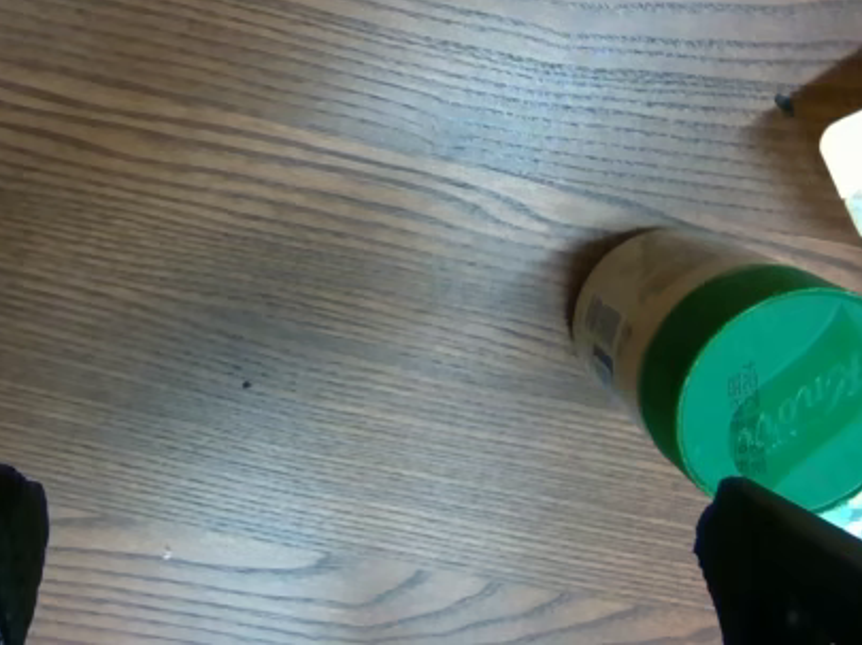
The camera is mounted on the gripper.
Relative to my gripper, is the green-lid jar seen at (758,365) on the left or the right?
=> right
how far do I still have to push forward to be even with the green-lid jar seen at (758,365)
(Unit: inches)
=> 3.0
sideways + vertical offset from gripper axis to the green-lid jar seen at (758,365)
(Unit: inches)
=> 4.0 right and 1.1 down
